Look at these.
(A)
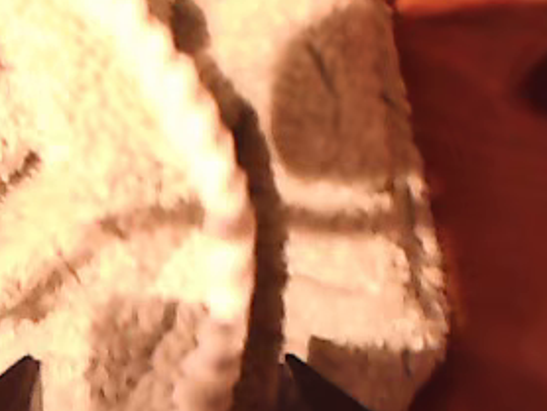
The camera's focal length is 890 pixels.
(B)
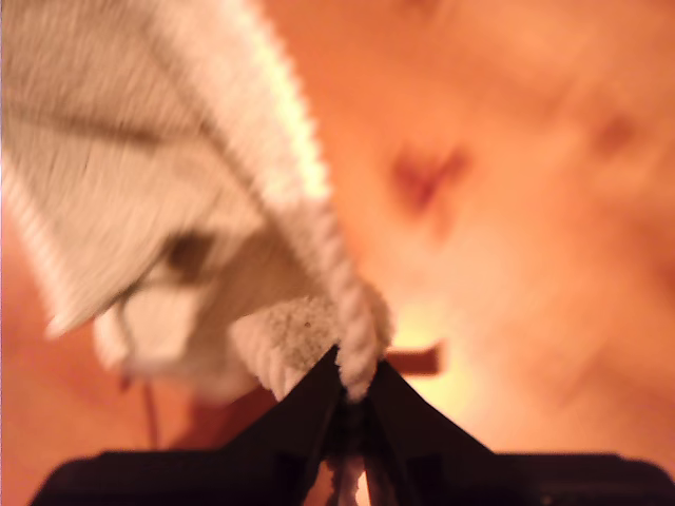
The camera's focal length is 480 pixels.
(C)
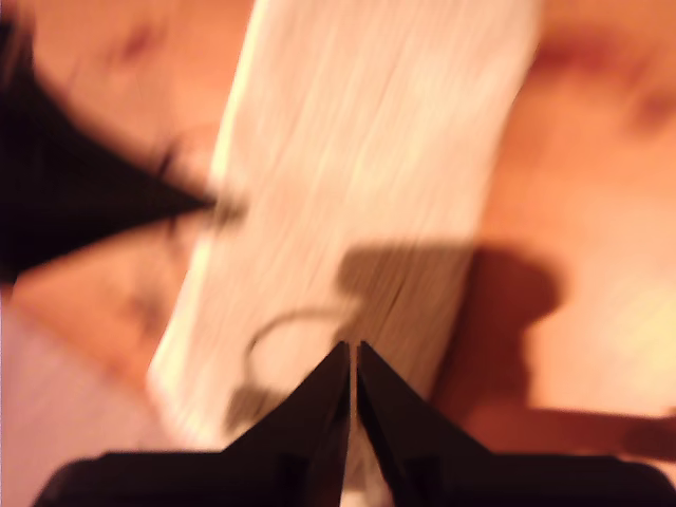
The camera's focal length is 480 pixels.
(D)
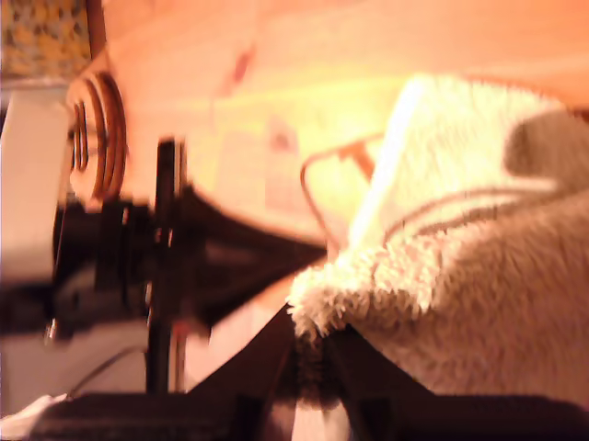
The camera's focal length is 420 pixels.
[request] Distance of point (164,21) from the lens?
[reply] about 46.7 centimetres
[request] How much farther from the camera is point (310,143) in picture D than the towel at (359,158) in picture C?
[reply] 7.0 centimetres
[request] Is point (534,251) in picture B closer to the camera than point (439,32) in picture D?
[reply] no
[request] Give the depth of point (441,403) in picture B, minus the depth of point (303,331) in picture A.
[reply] 14.9 centimetres
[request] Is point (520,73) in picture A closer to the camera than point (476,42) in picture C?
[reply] yes
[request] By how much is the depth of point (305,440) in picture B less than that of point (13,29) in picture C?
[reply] 12.0 centimetres
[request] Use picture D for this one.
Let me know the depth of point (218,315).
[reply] about 22.9 centimetres
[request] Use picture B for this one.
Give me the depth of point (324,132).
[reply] about 32.0 centimetres
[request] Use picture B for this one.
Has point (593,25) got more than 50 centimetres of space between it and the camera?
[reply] no
